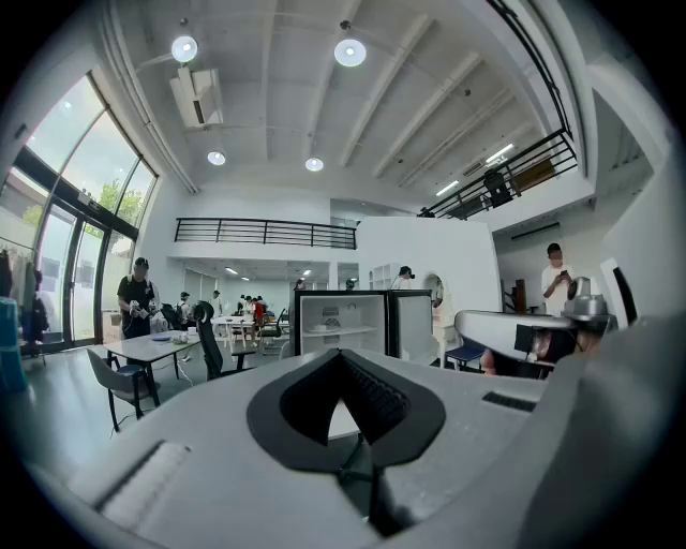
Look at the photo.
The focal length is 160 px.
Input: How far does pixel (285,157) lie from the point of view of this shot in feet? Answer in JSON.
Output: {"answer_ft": 14.1}
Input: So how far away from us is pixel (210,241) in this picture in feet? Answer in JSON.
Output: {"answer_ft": 12.2}
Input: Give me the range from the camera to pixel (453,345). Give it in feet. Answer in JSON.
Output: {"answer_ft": 7.0}
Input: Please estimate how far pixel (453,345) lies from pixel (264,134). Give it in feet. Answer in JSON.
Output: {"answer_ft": 21.1}
